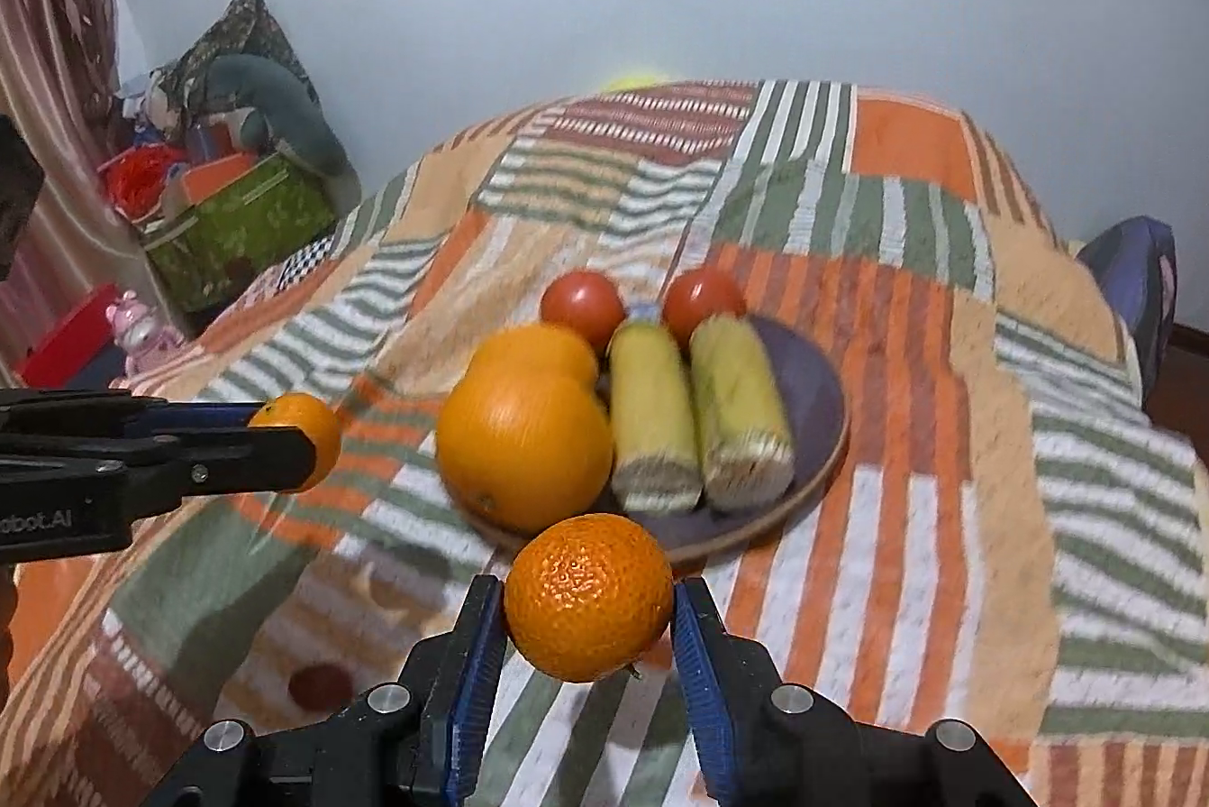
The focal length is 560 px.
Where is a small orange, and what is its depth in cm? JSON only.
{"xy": [592, 588], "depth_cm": 10.4}
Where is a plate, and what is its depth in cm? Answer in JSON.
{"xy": [813, 397], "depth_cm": 23.2}
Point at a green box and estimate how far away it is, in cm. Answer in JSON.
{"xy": [272, 209], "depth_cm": 125.8}
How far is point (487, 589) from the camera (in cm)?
11.1
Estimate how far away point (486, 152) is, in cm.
45.8
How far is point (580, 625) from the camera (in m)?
0.103
